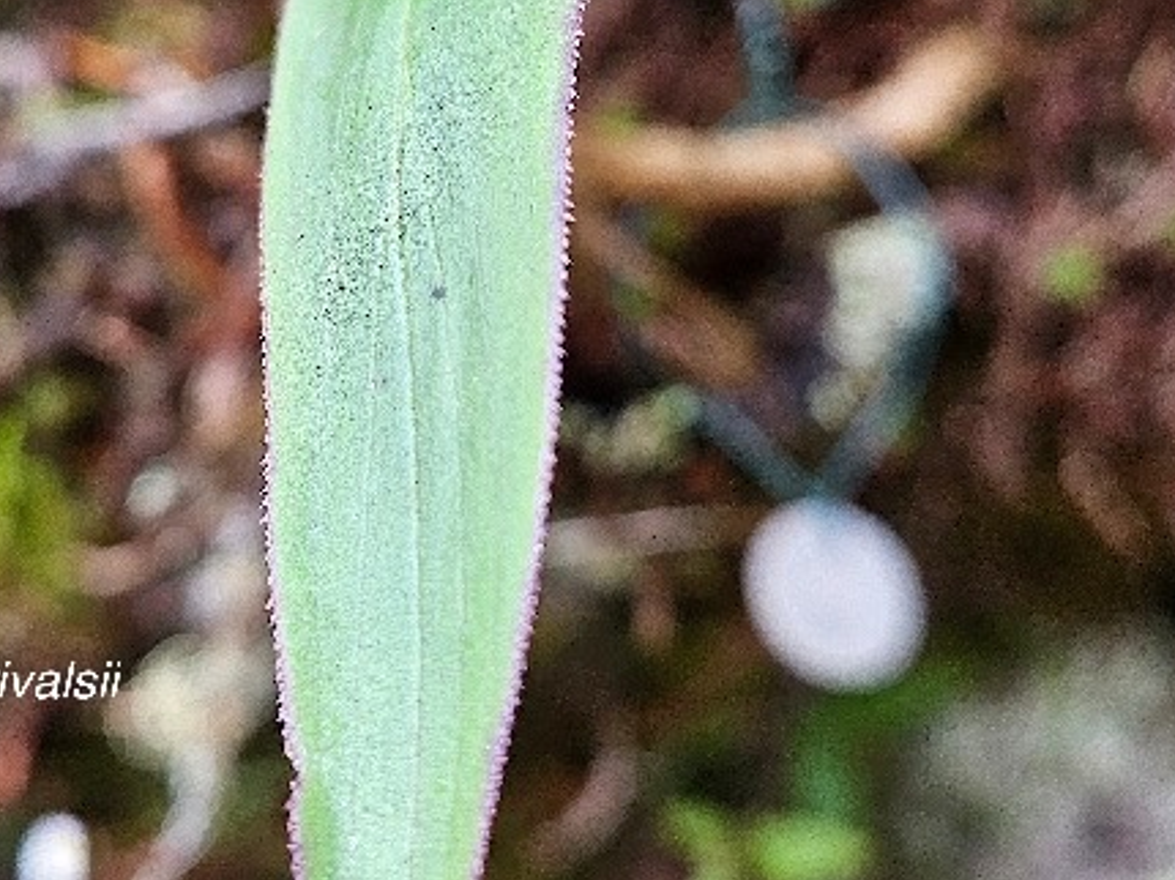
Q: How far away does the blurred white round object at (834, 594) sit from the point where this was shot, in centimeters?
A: Maybe 31 cm.
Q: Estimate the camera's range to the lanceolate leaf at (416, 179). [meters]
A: About 0.16 m.
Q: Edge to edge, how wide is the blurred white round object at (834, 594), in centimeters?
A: I'd put it at 3 cm.
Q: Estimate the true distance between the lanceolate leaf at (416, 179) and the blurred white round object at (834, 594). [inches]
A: Estimated: 7 in.
